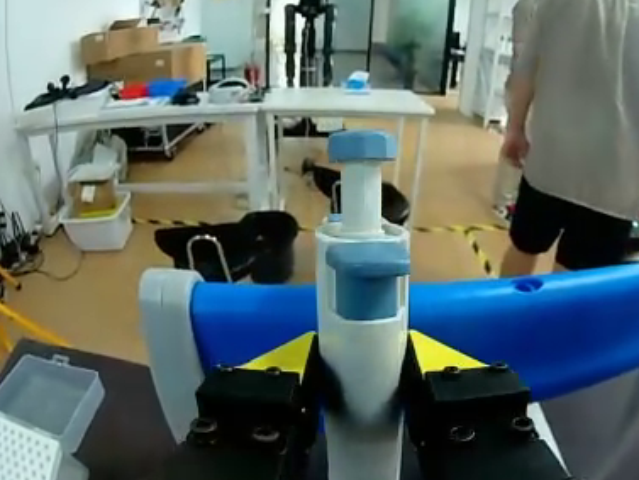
1. What's the depth to the white pipette at x=363, y=285?
roughly 83 mm
2. What's nearer the camera in this picture, the blue bar at x=563, y=319 or the surface at x=126, y=95?
the blue bar at x=563, y=319
3. Say the depth of the surface at x=317, y=212.
roughly 2232 mm
